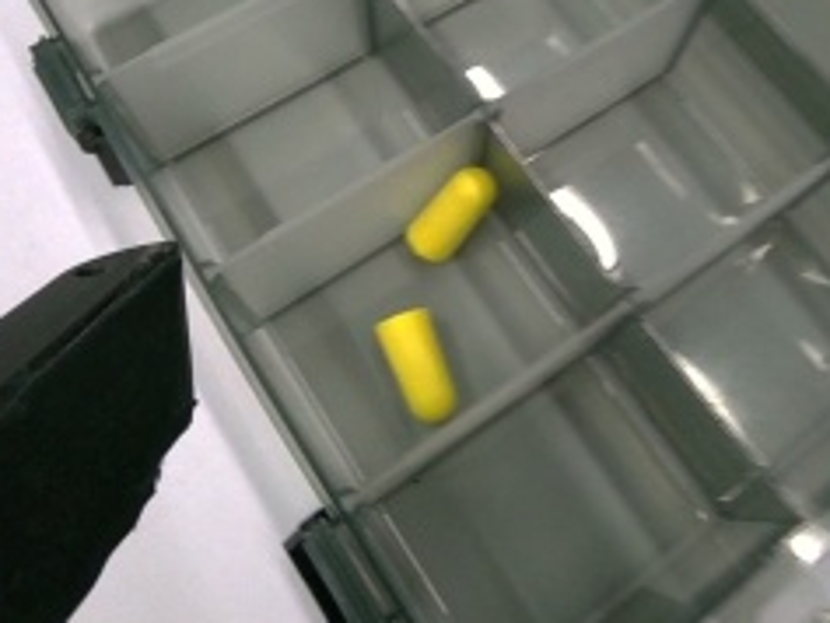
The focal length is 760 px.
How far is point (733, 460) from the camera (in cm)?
14.2
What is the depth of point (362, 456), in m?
0.17
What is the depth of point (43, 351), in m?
0.06
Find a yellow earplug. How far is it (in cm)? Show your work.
Position in the image: (443, 222)
Edges: (419, 253), (488, 174)
Span in the image = sqrt((488 - 419)^2 + (253 - 174)^2) = 105 px
Actual span: about 2.5 cm
Depth = focal length * actual span / span in the image = 760 * 2.5 / 105 = 18.1 cm
